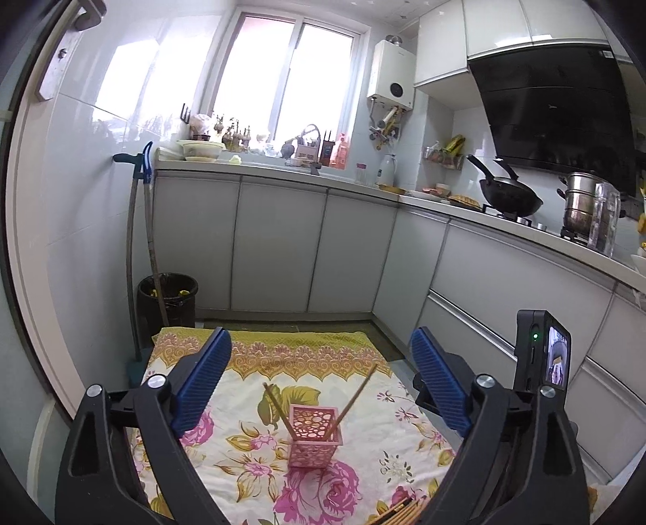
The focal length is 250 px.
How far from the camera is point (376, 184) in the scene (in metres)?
1.661

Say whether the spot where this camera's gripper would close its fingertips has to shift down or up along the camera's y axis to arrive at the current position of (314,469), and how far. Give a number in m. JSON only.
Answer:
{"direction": "down", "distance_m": 0.314}

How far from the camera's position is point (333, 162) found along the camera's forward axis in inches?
65.75

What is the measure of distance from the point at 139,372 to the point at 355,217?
1167 millimetres

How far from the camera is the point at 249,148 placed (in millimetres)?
1494

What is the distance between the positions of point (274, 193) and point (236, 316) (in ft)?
2.108

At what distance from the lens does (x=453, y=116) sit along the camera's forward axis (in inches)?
57.08

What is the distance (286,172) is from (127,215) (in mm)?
682

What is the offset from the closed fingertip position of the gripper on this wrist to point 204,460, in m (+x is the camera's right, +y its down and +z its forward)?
(-0.196, 0.289, 0.148)

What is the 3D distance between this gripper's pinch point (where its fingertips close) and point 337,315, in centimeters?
130.4

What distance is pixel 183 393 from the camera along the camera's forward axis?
0.220 feet

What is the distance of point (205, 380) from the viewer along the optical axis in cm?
8.2

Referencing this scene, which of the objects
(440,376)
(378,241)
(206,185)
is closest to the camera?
(440,376)

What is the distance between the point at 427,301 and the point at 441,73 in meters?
1.335

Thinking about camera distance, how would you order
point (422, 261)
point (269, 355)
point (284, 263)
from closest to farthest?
1. point (269, 355)
2. point (422, 261)
3. point (284, 263)

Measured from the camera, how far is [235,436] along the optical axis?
1.144 feet

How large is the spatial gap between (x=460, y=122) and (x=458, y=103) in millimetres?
163

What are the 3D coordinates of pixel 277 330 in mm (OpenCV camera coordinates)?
(-235, 341, 1229)

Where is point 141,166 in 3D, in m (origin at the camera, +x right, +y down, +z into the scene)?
(-0.493, -0.266, 0.504)

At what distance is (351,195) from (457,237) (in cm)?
54.1

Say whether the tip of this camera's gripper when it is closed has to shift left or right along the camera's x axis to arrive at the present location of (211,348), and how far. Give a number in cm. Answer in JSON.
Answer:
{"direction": "left", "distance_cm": 4.6}

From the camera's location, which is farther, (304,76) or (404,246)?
(304,76)

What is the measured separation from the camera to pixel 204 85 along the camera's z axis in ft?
4.145

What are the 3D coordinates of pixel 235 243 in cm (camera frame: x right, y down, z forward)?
(-39.7, -9.4, 108.1)

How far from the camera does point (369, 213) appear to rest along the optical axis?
1.241m

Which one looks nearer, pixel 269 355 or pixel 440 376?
pixel 440 376
